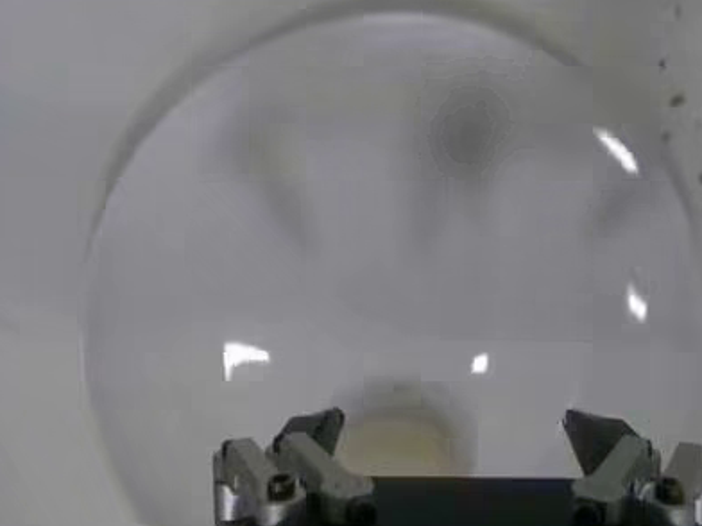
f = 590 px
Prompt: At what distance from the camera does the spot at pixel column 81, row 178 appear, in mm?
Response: Around 320mm.

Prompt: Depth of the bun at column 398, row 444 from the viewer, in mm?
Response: Around 303mm.

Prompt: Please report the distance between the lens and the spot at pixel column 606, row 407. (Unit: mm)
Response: Around 317mm.

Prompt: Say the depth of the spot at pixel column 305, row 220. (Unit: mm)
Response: Around 314mm.

